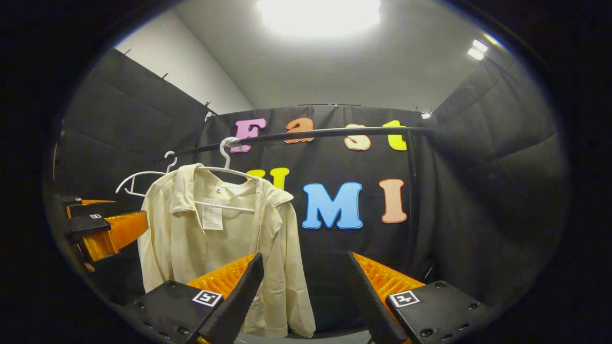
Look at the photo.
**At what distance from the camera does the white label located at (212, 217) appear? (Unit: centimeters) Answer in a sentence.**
The white label located at (212, 217) appears at a camera distance of 35.6 centimeters.

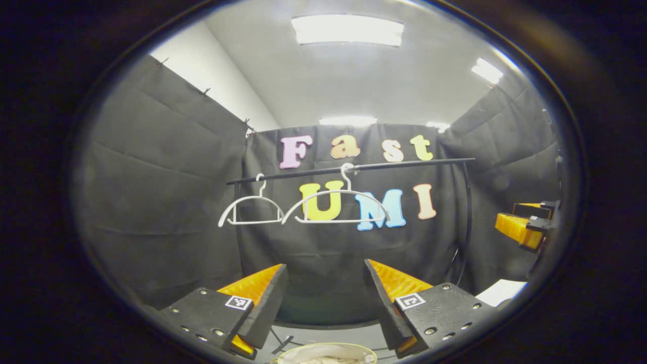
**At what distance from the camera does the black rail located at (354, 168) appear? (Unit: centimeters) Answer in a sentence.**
The black rail located at (354, 168) appears at a camera distance of 46.9 centimeters.

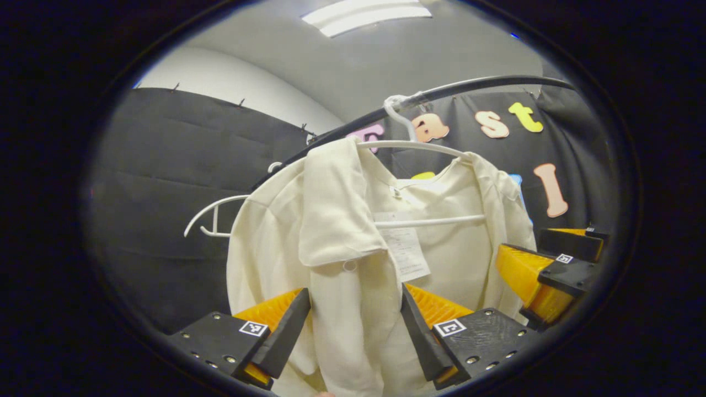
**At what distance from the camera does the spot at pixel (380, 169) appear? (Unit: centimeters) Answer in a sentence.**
The spot at pixel (380, 169) appears at a camera distance of 20.8 centimeters.

